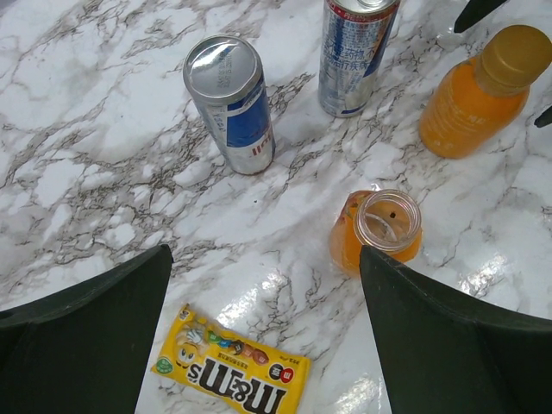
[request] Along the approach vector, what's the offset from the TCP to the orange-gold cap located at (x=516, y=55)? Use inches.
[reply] Approximately 5.4 in.
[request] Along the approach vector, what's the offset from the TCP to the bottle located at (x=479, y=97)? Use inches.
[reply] Approximately 5.5 in.
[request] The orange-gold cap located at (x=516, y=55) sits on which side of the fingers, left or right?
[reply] Right, judging by the image.
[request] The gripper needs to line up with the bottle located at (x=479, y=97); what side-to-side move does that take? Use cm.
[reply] For the bottle located at (x=479, y=97): 15.4 cm to the right.
